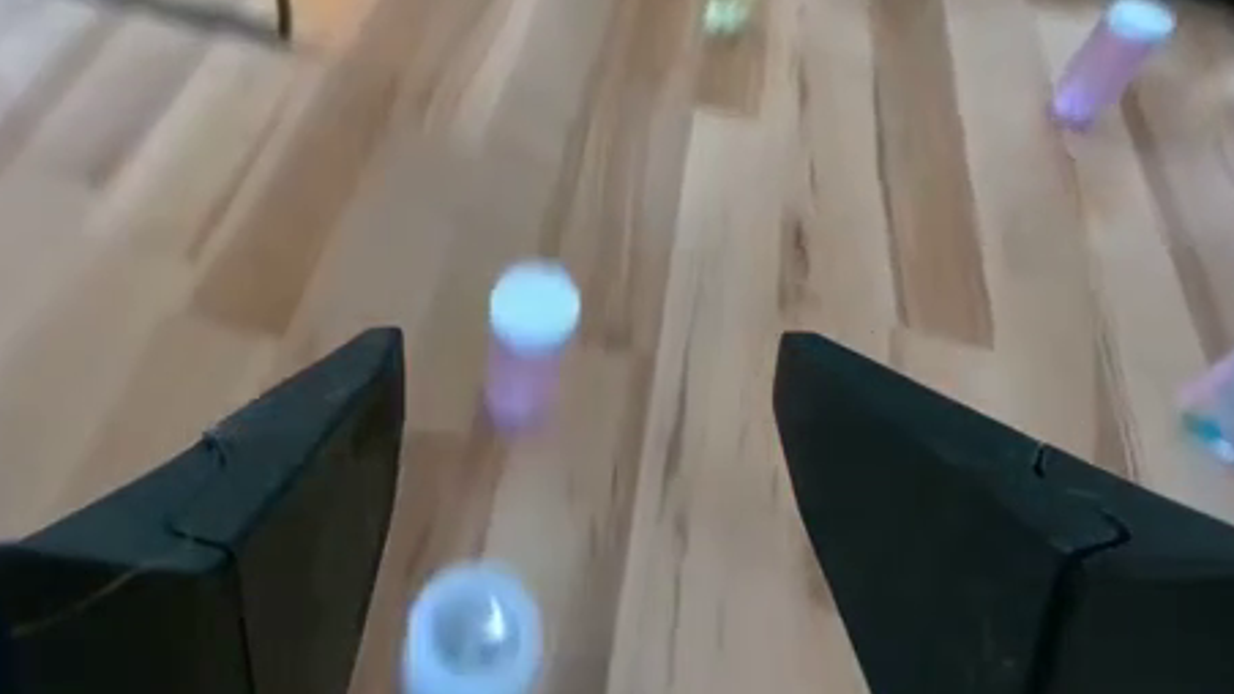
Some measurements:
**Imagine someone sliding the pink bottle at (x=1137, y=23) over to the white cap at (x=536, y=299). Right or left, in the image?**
left

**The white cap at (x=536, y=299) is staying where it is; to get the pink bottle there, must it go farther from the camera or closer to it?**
closer

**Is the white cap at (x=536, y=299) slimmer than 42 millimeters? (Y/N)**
Y

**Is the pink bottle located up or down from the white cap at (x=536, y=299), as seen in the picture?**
up

